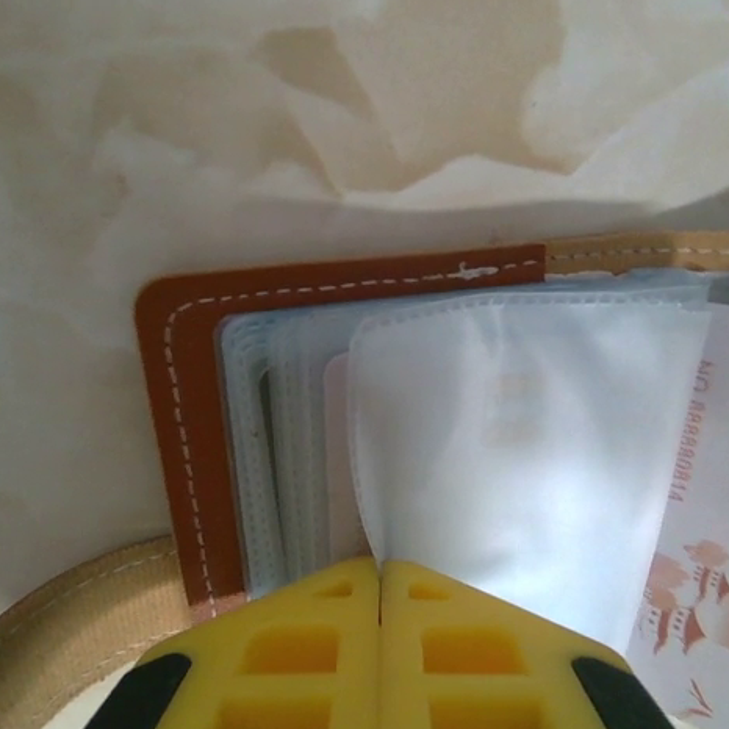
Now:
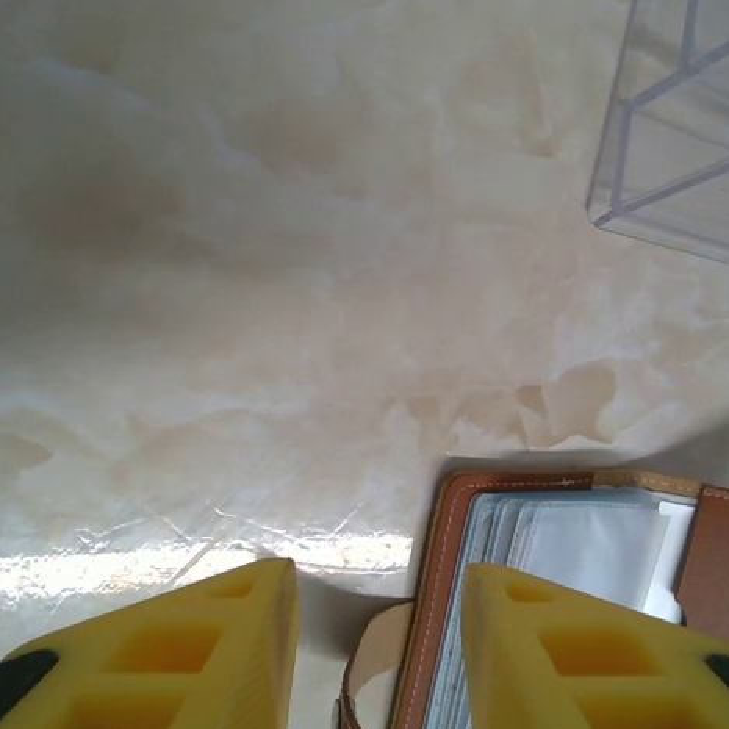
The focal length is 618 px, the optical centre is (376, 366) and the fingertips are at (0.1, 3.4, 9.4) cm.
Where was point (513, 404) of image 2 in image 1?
[260, 83]
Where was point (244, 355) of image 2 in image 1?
out of view
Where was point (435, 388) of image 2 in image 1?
[3, 53]
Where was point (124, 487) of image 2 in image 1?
out of view
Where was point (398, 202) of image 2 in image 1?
out of view
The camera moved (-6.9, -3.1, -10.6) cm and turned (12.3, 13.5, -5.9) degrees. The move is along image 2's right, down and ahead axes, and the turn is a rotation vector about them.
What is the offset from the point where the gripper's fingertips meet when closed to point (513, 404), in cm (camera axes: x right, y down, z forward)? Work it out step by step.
Match in image 1: (260, 83)
Lens distortion: small
With the camera's turn undone = (260, 83) rotated by (-12.3, -13.5, 5.9) degrees = (138, 201)
Disparity in x = 138 - 513 = -375 px
Pixels from centre = 138 - 376 = -238 px
Depth = (focal length · move right - pixels from centre · move ahead) / disparity = (618 · (-6.9) - (-238) · (-10.6)) / (-375) = (-4264.2 - 2522.8) / (-375) = -6787 / (-375) = 18.1 cm
Right of the camera = (x - centre x) · depth / focal length = (513 - 376) · 18.1 / 618 = 4.0 cm
Down from the camera = (y - centre y) · depth / focal length = (404 - 366) · 18.1 / 618 = 1.1 cm
From the fingertips = (right, down, depth) - fingertips = (4.0, 1.1, 18.1) - (0.1, 3.4, 9.4) = (3.9, -2.3, 8.7) cm
Between the fingers? no
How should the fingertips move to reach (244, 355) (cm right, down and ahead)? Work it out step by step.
Match in image 1: out of view, so can't triangulate
Depth by eye ≈ 14.2 cm
Right of the camera = (x - centre x) · depth / focal length = (244 - 376) · 14.2 / 618 = -3.0 cm
Down from the camera = (y - centre y) · depth / focal length = (355 - 366) · 14.2 / 618 = -0.3 cm
From the fingertips = (right, down, depth) - fingertips = (-3.0, -0.3, 14.2) - (0.1, 3.4, 9.4) = (-3.1, -3.7, 4.8) cm
Between the fingers? no
